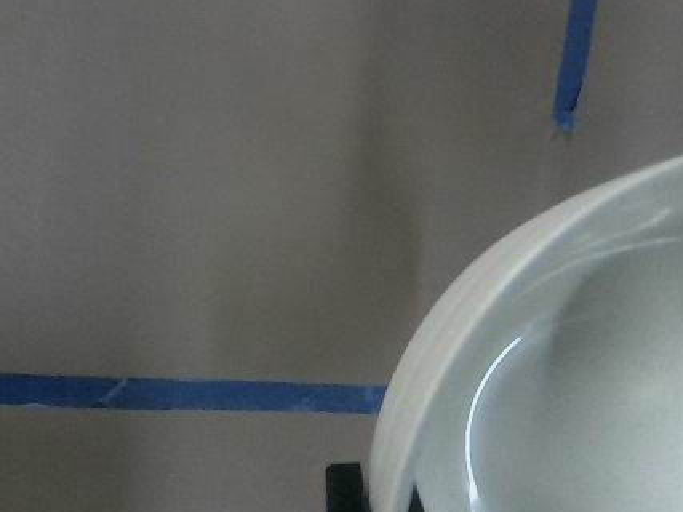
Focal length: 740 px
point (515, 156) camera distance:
0.247 meters
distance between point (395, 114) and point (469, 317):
0.107 meters
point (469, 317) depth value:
0.145 meters
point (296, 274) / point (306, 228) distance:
0.015 meters
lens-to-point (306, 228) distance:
0.234 meters
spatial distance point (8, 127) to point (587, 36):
0.185 meters
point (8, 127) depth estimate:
0.209 meters
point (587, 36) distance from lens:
0.248 meters
